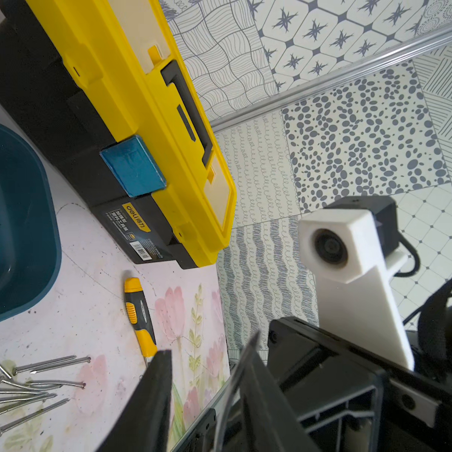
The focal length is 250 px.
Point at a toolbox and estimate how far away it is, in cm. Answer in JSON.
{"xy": [81, 66], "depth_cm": 23.5}
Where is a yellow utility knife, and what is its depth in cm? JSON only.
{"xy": [136, 305], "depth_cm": 41.3}
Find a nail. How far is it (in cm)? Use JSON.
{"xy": [20, 421], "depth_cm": 26.2}
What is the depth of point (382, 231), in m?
0.130
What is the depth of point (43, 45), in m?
0.227
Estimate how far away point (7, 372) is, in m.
0.259
